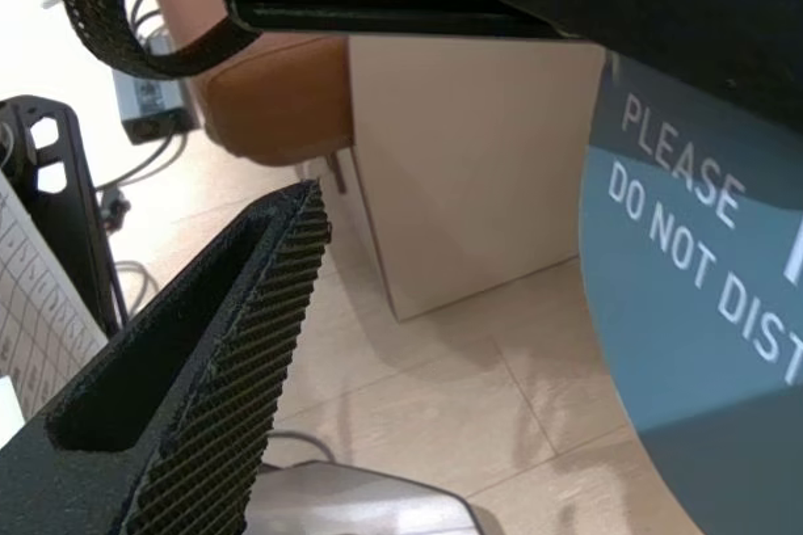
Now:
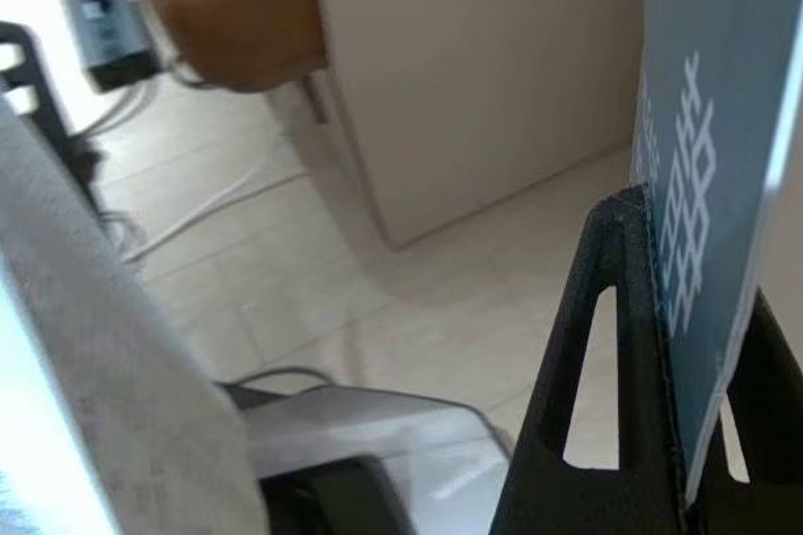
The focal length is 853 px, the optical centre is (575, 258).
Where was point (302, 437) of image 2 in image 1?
[291, 512]
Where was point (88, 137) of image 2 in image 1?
[118, 186]
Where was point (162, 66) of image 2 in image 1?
[196, 124]
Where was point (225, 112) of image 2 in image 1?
[250, 172]
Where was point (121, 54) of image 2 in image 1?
[159, 109]
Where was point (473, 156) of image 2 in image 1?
[485, 238]
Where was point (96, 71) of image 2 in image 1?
[133, 124]
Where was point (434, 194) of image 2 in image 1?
[445, 272]
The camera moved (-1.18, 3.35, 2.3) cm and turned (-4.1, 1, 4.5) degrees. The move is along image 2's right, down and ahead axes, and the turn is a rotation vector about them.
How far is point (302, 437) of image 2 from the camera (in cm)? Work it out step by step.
Same point in image 1: (291, 512)
Lens distortion: small
Without the rotation = (291, 512) rotated by (4.1, -1, -4.5) degrees = (298, 470)
Shift in y = 470 − 437 = 33 px
Pixels from centre = 470 − 258 = 212 px
Depth = (focal length × move down − pixels from centre × move ahead) ÷ shift = (853 × 3.35 − 212 × 2.3) ÷ 33 = (2857.55 − 487.6) ÷ 33 = 2369.95 ÷ 33 = 71.8 cm
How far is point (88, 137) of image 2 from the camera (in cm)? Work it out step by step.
Same point in image 1: (118, 186)
Lens distortion: small
Without the rotation = (118, 186) rotated by (4.1, -1, -4.5) degrees = (89, 161)
Shift in y = 161 − 137 = 24 px
Pixels from centre = 161 − 258 = -97 px
Depth = (focal length × move down − pixels from centre × move ahead) ÷ shift = (853 × 3.35 − (-97) × 2.3) ÷ 24 = (2857.55 − (-223.1)) ÷ 24 = 3080.65 ÷ 24 = 128.4 cm
